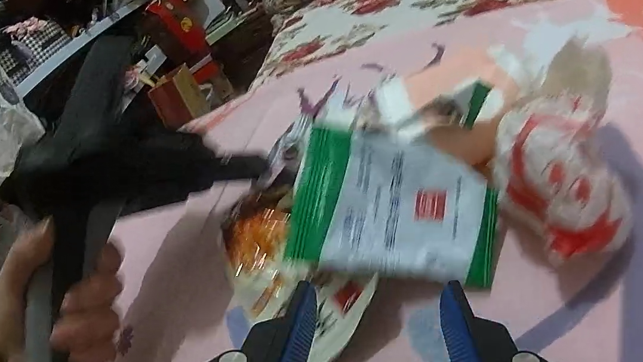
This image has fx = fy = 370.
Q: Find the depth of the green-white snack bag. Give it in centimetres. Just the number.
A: 16.7
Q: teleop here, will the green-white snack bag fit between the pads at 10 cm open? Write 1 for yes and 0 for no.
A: 1
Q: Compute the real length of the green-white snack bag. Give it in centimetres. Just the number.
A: 9.4
